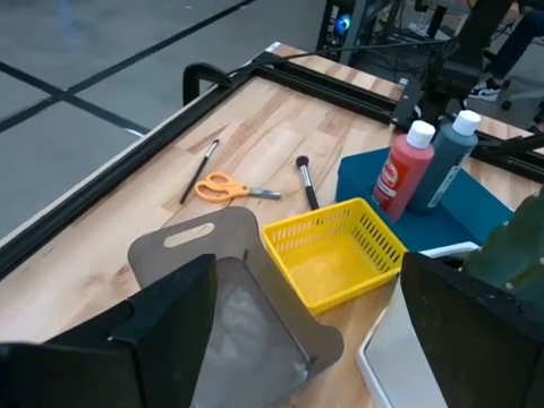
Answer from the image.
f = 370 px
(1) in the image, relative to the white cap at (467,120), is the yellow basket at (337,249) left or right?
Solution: left
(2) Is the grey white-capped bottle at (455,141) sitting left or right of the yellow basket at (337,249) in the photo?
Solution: right
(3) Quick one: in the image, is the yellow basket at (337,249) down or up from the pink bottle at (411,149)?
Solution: down
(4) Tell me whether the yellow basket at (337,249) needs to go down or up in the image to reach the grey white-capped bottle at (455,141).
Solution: up
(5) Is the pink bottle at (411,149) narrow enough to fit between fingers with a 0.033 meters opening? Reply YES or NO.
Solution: NO
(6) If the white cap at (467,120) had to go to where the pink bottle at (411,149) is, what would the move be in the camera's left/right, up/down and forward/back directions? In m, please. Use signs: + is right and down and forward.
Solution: (-0.079, 0.040, -0.023)
